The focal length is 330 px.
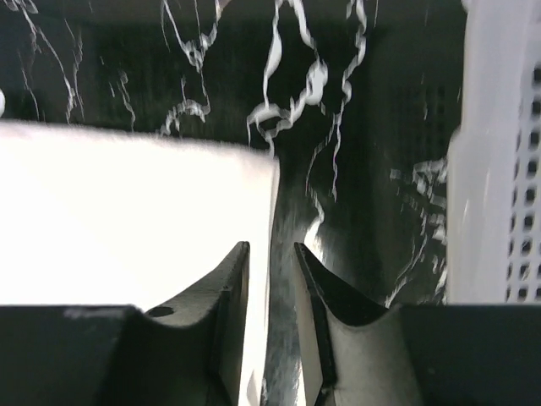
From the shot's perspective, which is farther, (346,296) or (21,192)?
(21,192)

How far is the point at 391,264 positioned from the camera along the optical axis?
21.7cm

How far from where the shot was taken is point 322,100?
0.628 ft

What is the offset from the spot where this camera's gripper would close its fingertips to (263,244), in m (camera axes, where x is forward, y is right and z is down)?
(0.077, -0.005, 0.006)

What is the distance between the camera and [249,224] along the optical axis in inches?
8.76

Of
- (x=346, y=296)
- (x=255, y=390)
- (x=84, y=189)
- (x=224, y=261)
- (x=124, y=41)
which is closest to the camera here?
(x=346, y=296)

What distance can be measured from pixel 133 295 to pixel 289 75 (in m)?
0.198

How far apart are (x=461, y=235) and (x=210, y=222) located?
161mm

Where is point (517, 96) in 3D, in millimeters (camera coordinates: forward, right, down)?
(175, 131, -59)

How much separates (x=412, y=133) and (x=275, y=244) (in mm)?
109

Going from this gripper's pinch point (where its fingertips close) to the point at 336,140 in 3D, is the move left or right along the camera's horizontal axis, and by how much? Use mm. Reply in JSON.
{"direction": "right", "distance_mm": 39}

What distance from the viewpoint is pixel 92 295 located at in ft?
0.857

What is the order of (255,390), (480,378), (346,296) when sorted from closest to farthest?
(480,378), (346,296), (255,390)

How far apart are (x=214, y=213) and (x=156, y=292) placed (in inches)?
3.26

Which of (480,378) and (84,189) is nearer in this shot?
(480,378)

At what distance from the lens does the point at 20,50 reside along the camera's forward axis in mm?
208

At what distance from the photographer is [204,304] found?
8.0 centimetres

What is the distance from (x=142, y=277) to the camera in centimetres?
24.9

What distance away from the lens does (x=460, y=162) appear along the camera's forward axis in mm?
191

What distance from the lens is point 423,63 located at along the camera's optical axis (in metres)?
0.178

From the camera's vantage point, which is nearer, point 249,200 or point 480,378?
point 480,378

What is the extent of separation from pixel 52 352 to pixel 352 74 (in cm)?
18.8

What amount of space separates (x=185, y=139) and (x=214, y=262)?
0.087 meters

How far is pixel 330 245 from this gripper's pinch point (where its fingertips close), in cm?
8.0

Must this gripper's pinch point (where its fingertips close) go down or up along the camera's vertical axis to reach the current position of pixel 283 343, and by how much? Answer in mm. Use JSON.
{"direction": "down", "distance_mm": 85}

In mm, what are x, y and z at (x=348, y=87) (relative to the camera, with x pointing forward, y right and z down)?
(187, 42, -67)

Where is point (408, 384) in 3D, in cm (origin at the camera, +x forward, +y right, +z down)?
(3.3, 1.4, 1.8)
